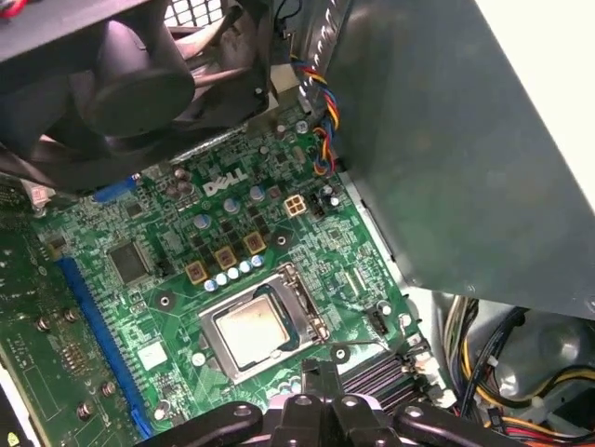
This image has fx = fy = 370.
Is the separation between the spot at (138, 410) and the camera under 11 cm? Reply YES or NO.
NO
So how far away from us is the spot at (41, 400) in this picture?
Somewhere near 13.9 cm.
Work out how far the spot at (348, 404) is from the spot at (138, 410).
It's about 13.5 cm.
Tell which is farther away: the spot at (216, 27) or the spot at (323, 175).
Farther: the spot at (323, 175)
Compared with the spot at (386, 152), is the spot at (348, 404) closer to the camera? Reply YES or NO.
YES
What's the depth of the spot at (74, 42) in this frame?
About 9.1 cm.
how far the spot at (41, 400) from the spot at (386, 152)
It comes to 17.6 cm.
